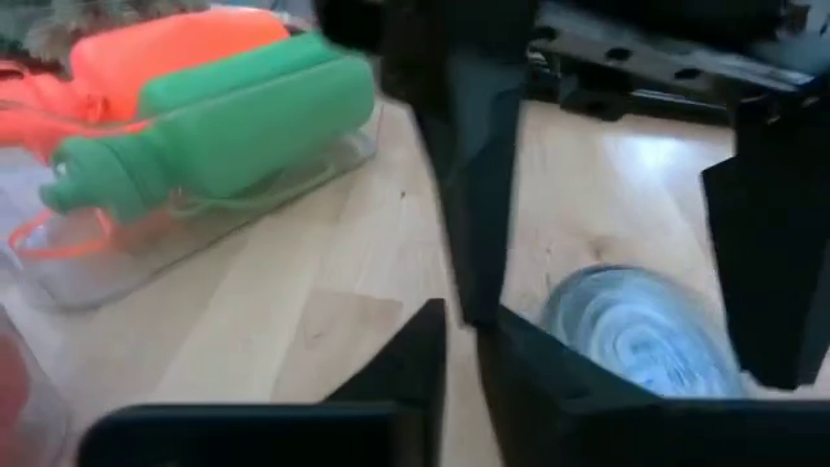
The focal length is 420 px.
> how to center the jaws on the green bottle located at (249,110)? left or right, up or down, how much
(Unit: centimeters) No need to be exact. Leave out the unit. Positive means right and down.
[-10, -4]
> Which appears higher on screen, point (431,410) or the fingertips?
the fingertips
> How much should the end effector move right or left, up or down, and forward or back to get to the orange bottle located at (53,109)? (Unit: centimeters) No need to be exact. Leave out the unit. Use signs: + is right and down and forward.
[-21, -4, 14]
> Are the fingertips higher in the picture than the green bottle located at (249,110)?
no
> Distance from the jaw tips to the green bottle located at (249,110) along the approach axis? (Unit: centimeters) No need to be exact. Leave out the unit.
14
